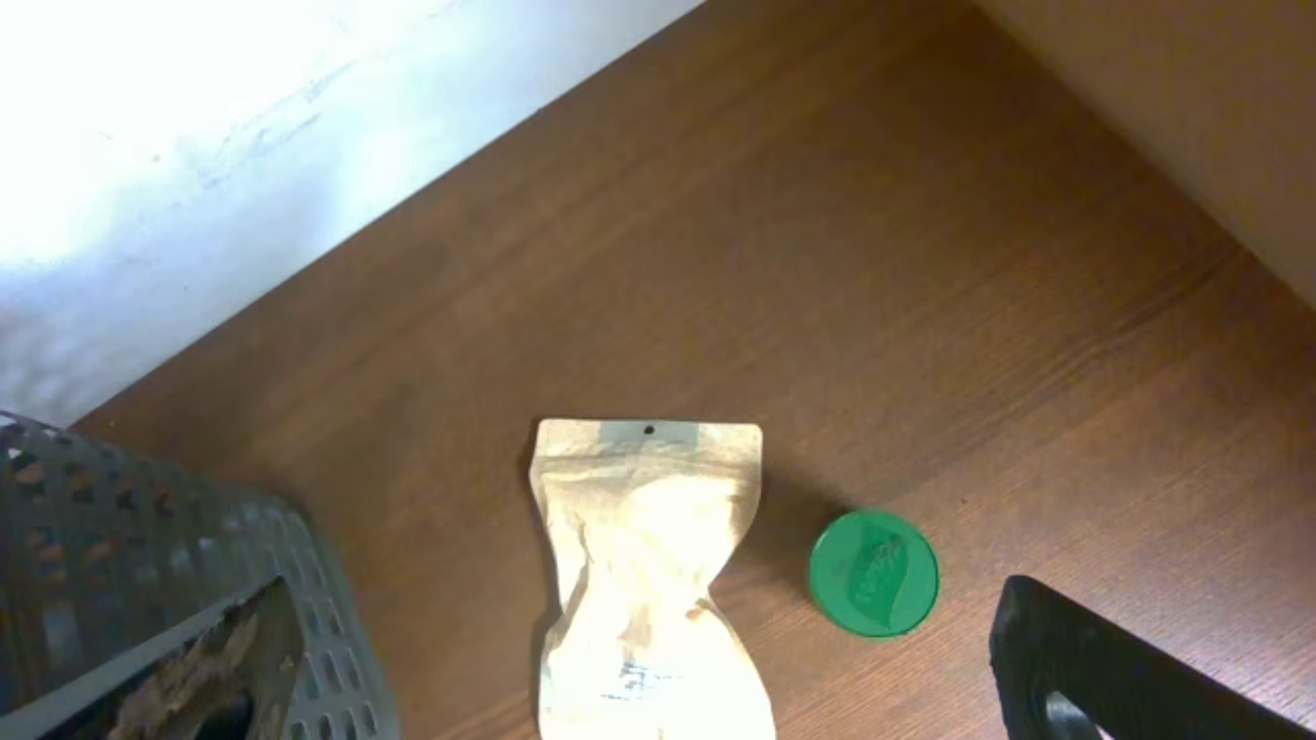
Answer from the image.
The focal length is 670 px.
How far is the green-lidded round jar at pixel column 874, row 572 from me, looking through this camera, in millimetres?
347

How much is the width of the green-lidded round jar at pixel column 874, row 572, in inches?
2.6

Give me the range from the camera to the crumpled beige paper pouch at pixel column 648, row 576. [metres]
0.408

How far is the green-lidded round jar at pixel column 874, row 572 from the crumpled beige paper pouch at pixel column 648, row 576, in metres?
0.135

